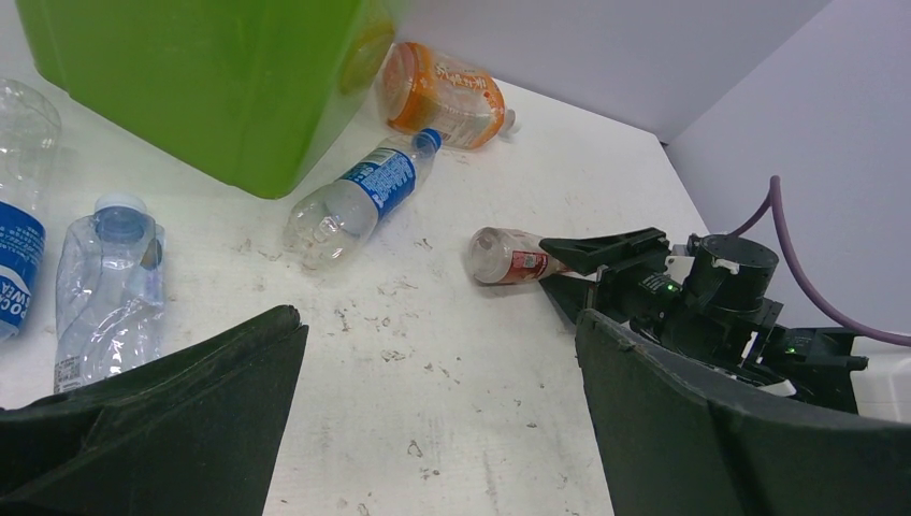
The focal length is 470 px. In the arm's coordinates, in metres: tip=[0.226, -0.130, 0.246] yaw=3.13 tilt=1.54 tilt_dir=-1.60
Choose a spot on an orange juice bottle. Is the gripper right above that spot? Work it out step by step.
Orange juice bottle: at (440, 96)
Spot straight below the gripper: (283, 473)
Gap right in the picture ≈ 0.071 m
Gap up in the picture ≈ 0.402 m
Picture right, in the arm's axes = (cos(yaw), sin(yaw)) = (cos(3.13), sin(3.13)) = (-1.000, 0.012)
Picture up, in the arm's axes = (-sin(yaw), cos(yaw)) = (-0.012, -1.000)
Move = gap right · picture right + gap up · picture up = 0.071 · (-1.000, 0.012) + 0.402 · (-0.012, -1.000) = (-0.076, -0.401) m
Goal = tip + move = (0.226, -0.130) + (-0.076, -0.401) = (0.150, -0.531) m
Length of the move = √((-0.076)² + (-0.401)²) = 0.408 m
Lined up (within 0.02 m)? 0.408 ≥ 0.02, so no
